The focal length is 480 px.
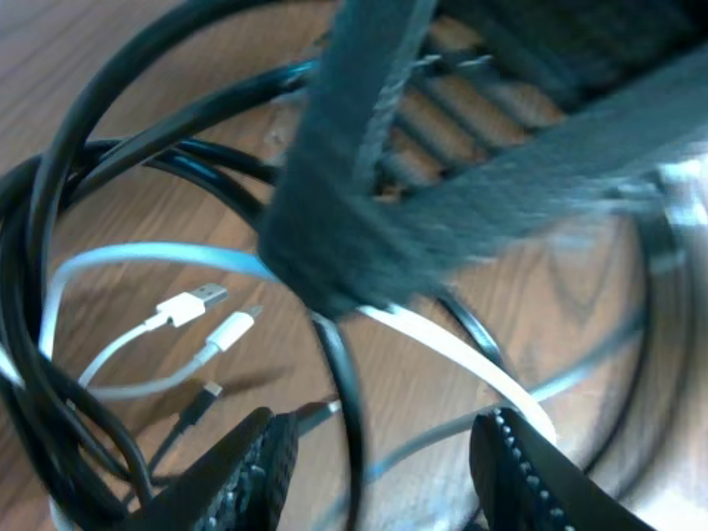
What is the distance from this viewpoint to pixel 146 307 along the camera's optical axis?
0.297 m

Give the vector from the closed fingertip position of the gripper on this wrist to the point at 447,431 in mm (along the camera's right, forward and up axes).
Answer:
(53, 200, -69)

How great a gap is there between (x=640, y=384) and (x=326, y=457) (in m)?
0.228

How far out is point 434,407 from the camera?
0.982 feet

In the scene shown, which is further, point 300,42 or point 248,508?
point 300,42

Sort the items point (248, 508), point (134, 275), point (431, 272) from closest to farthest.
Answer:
point (431, 272)
point (248, 508)
point (134, 275)

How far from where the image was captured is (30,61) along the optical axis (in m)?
0.353

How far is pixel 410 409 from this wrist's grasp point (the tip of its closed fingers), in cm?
21.1

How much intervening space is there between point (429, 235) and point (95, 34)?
0.413m

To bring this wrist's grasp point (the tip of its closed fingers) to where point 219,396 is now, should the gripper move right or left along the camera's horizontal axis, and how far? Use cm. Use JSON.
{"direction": "left", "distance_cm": 8.3}

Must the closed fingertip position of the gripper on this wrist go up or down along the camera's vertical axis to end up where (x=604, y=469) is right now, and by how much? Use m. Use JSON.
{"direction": "down", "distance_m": 0.099}

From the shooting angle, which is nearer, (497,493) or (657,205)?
(497,493)

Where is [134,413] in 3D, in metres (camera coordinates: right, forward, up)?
(-0.121, 0.273, -0.082)

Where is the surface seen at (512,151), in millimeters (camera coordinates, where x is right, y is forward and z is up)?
(18, 53, 13)

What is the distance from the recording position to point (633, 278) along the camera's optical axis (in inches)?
14.32

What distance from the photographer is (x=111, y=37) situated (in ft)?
1.224

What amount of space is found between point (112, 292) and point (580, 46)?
0.985 ft

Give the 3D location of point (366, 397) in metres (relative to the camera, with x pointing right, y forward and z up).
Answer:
(0.008, 0.295, -0.081)

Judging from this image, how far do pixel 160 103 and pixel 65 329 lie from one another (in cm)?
17.2

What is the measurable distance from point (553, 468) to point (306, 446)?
0.232 meters

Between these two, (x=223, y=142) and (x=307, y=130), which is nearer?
(x=307, y=130)

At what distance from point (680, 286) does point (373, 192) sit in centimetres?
40.6

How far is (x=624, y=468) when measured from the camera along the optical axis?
301 mm

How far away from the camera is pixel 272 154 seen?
0.353 m

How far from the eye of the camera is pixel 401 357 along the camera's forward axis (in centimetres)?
30.9

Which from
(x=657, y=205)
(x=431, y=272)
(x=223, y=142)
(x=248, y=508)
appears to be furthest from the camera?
(x=657, y=205)

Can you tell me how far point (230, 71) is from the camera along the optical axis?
37.9 cm
